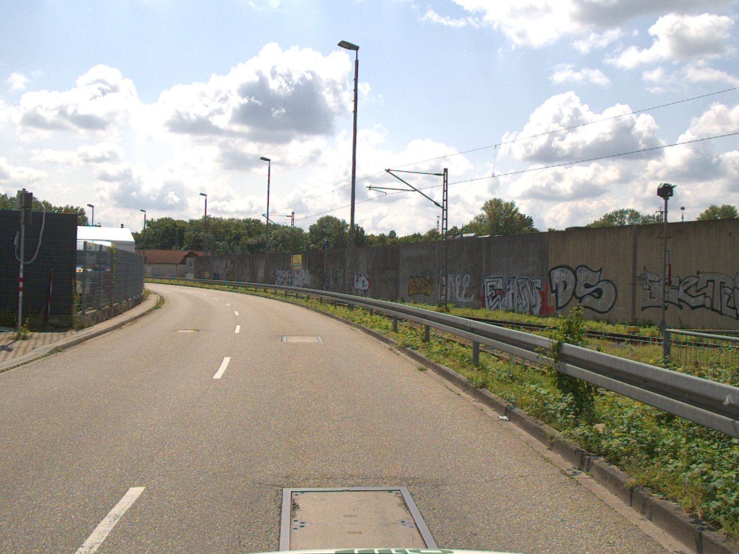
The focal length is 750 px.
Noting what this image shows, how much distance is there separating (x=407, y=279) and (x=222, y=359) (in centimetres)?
3877

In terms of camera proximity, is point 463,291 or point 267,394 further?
point 463,291

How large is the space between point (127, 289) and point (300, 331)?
11.1 metres

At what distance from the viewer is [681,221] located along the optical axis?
28934 millimetres

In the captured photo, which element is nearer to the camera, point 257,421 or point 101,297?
point 257,421

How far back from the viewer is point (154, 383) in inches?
423

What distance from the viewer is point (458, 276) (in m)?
45.1

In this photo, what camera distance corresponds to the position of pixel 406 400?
9375 millimetres

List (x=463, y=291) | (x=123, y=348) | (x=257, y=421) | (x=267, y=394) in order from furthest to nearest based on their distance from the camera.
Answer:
(x=463, y=291) → (x=123, y=348) → (x=267, y=394) → (x=257, y=421)

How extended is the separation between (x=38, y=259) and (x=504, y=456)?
54.7 ft

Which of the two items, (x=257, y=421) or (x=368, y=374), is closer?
(x=257, y=421)

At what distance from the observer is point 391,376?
11.9 metres

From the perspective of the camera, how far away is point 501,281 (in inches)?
1594

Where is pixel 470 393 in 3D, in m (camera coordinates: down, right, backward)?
(1.50, 1.37, -10.10)

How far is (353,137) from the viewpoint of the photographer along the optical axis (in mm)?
29229

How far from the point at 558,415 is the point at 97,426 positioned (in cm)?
473

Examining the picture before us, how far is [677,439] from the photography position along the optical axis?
19.6 ft

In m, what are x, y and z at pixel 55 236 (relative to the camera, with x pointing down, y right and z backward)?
(-1.03, -8.41, -19.80)

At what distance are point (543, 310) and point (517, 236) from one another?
4296mm

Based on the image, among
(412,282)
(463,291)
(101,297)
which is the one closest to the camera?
(101,297)

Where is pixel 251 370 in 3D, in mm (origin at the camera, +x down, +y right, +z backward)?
(1483, -1976, -12464)

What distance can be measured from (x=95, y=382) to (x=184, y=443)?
4.40 m

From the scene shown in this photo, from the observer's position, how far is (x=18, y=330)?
16104mm
